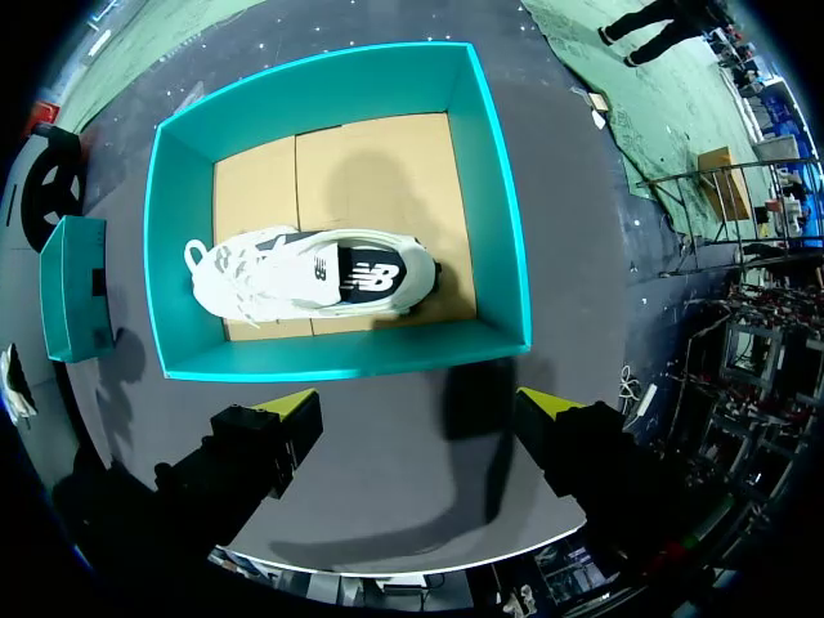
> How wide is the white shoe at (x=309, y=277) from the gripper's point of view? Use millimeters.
79 mm.
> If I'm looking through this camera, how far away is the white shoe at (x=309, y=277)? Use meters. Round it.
0.23 m.
